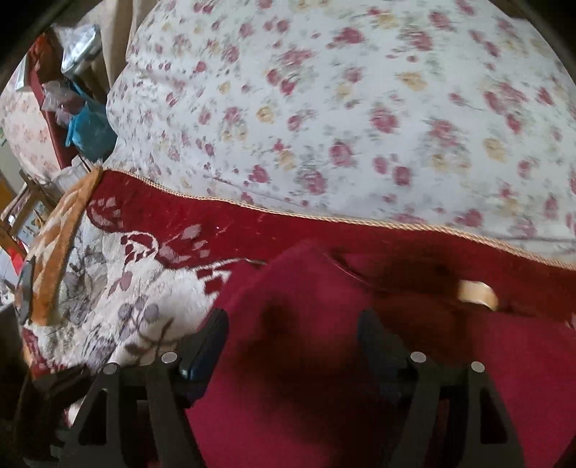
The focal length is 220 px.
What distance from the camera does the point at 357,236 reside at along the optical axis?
0.228m

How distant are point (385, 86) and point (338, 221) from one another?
0.163 meters

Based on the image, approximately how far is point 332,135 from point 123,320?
320mm

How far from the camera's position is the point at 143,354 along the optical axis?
17.3cm

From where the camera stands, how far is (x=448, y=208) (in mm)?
180

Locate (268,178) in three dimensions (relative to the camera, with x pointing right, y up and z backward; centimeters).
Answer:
(-2.7, 9.5, -26.6)

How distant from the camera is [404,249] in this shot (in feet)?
0.646

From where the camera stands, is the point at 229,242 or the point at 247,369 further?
the point at 229,242

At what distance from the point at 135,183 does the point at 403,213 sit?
0.472m

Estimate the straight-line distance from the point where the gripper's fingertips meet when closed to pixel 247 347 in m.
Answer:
0.037

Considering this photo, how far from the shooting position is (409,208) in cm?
20.4

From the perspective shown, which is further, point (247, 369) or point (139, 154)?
point (139, 154)

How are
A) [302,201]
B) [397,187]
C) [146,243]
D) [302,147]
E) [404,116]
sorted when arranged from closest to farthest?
[404,116]
[397,187]
[302,147]
[302,201]
[146,243]

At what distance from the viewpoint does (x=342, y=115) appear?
18.9 cm

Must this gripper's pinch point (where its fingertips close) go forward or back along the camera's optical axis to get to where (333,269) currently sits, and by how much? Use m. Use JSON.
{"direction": "forward", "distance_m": 0.030}

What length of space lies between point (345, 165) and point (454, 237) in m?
0.138

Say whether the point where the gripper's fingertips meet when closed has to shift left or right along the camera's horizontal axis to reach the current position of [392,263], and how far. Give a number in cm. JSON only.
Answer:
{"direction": "right", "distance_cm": 8.3}

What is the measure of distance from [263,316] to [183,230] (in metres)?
0.215

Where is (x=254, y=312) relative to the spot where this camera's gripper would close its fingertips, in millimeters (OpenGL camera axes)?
(-25, -3, -18)

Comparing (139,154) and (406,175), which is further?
(139,154)

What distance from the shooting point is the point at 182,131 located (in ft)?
0.976

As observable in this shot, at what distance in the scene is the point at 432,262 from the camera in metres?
0.162

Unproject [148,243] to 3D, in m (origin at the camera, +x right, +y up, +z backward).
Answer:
(-0.239, 0.019, -0.321)

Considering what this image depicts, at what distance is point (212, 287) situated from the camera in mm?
213

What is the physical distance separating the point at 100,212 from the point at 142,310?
0.270 meters

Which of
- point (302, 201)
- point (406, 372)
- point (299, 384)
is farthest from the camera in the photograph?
point (302, 201)

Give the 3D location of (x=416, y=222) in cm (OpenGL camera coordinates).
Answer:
(13.6, 3.5, -20.9)
